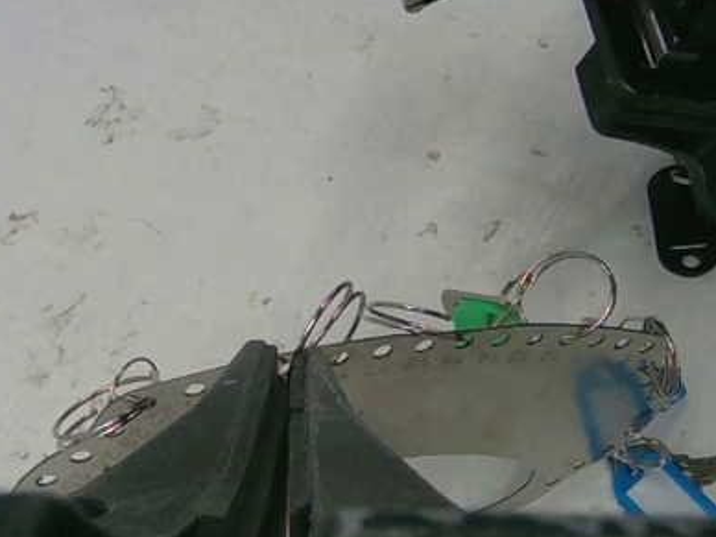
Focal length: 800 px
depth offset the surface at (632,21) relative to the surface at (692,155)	-3.3cm
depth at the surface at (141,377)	30.5cm
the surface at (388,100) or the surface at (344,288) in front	The surface at (344,288)
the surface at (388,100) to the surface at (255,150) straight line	6.3cm
